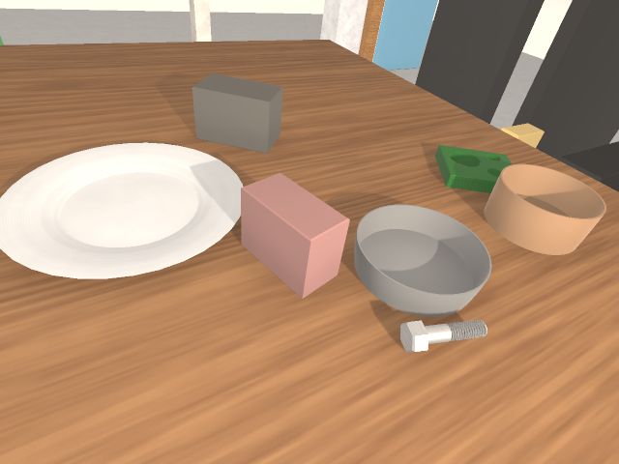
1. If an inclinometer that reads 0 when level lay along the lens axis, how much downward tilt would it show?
40 deg.
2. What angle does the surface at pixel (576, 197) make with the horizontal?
89 deg.
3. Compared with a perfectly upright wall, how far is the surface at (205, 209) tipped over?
68 deg.
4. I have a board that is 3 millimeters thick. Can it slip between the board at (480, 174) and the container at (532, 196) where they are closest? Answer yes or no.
Yes.
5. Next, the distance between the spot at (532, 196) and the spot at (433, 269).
183 millimeters.
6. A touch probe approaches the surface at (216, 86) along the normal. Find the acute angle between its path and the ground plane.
89 deg.
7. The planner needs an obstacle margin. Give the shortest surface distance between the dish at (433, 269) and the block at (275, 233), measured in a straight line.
14 millimeters.
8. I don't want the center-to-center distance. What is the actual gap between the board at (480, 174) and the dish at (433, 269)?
99 millimeters.
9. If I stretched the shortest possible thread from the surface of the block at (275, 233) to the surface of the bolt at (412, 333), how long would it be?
63 millimeters.
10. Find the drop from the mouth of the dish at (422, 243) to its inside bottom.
25 millimeters.
